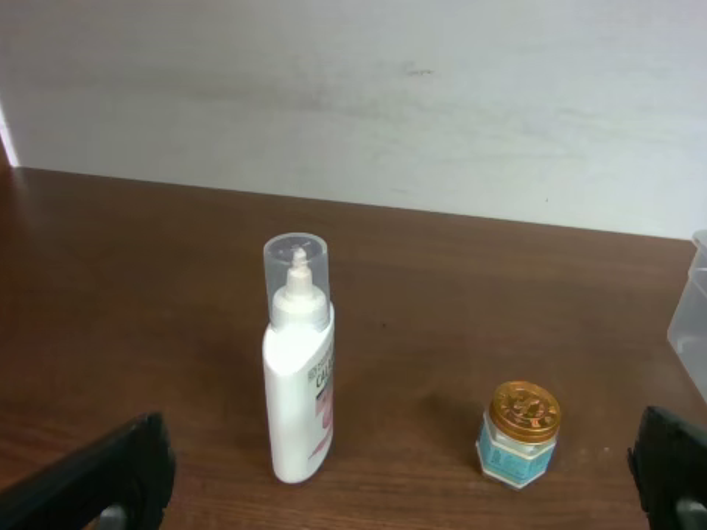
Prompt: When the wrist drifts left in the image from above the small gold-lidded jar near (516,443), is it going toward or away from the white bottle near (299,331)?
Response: Toward.

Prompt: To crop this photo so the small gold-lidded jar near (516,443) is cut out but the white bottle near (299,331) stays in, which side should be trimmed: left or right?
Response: Right.

